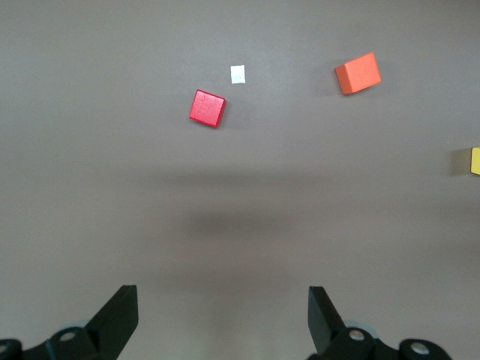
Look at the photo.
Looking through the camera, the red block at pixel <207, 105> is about 485 mm away.
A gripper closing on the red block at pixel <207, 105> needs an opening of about 52 mm.
